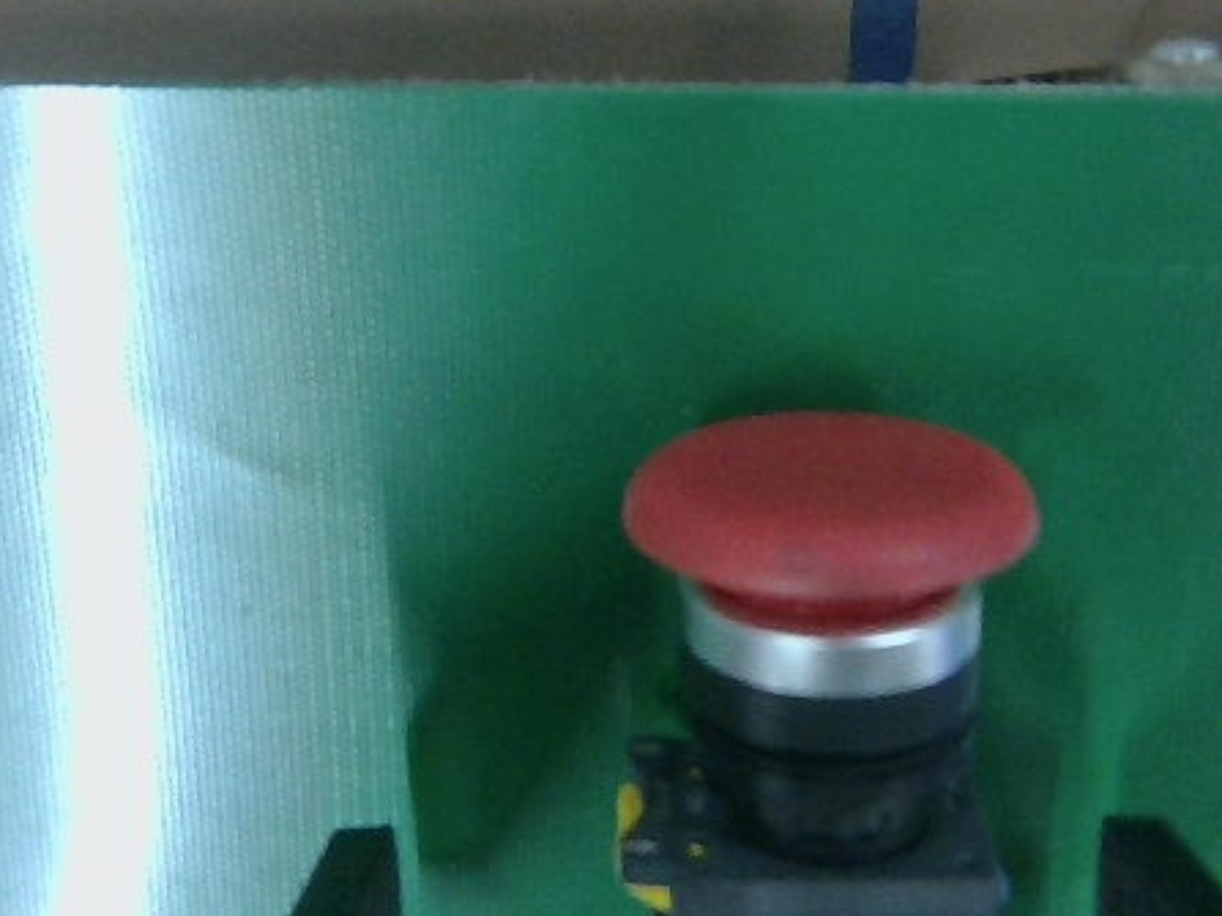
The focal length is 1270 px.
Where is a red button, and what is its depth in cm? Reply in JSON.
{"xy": [816, 520], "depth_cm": 12.4}
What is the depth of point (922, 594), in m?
0.126
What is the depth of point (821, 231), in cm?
14.1
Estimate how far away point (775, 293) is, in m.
0.143
